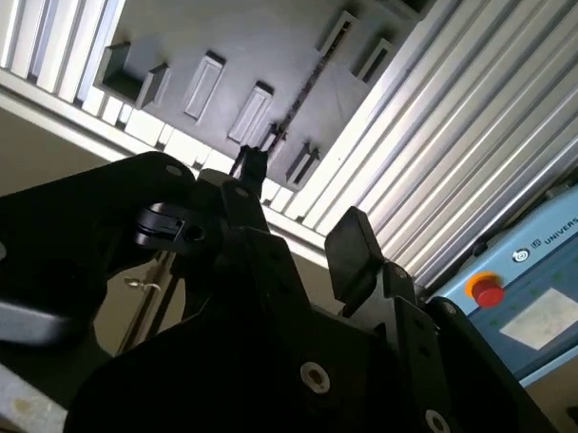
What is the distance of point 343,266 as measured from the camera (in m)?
0.134

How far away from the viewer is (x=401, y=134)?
35.5cm

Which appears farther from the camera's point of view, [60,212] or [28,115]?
[28,115]

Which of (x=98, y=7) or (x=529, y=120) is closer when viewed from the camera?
(x=98, y=7)

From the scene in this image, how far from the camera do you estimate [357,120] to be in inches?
13.69

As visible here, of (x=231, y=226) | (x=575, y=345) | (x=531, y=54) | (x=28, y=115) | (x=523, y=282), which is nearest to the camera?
(x=231, y=226)

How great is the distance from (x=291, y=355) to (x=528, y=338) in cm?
49.9

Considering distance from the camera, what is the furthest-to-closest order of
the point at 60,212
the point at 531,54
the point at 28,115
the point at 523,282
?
the point at 523,282, the point at 28,115, the point at 531,54, the point at 60,212

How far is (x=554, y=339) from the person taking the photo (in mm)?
455

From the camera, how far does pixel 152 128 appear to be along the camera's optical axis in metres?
0.349

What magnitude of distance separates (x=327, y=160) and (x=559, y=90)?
0.713ft

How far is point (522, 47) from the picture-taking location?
12.47 inches

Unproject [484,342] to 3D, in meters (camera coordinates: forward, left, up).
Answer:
(0.101, -0.053, -0.034)

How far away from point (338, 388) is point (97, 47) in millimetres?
348

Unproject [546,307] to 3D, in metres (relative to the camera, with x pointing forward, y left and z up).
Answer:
(0.425, -0.293, -0.103)

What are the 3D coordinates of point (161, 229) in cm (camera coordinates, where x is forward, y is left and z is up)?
(9.5, 3.2, -0.3)

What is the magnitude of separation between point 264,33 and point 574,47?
264mm

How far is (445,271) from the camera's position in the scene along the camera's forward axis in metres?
0.439

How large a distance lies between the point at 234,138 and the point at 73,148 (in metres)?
0.160

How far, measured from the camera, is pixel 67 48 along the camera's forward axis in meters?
0.314

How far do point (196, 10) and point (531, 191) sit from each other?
36.4 centimetres

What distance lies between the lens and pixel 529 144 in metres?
0.361

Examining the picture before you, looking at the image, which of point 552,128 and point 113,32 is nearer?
point 113,32
